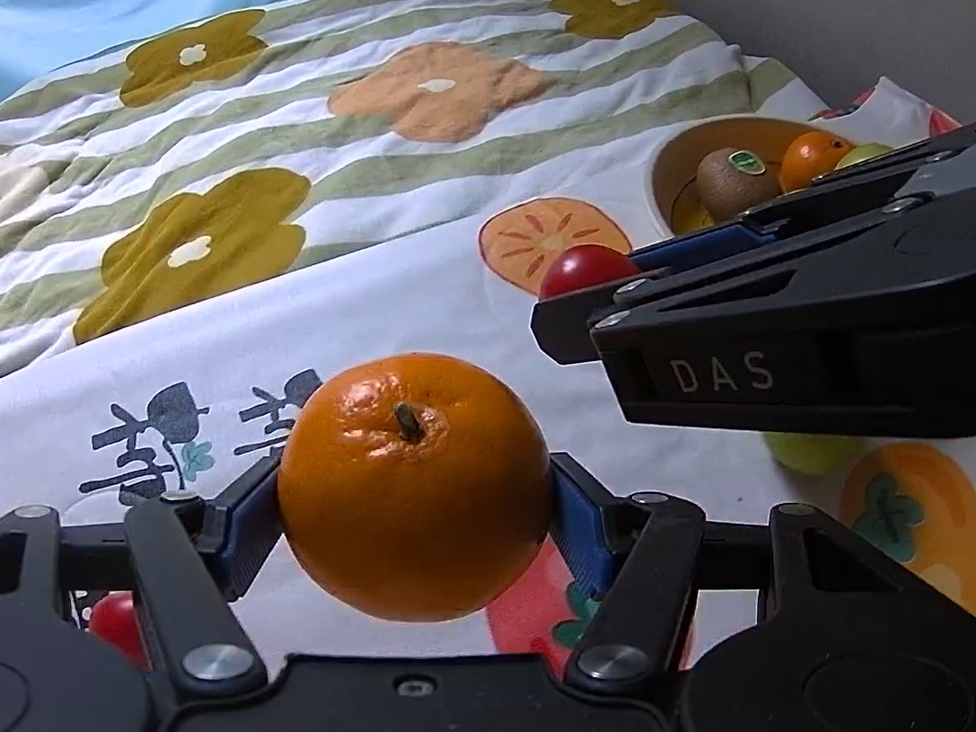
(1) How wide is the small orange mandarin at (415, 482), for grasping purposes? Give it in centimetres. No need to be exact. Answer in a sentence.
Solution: To fit around the small orange mandarin at (415, 482), the fingers should spread 5 cm.
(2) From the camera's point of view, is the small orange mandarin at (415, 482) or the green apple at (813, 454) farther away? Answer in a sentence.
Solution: Of the green apple at (813, 454) and the small orange mandarin at (415, 482), the one sitting further away is the green apple.
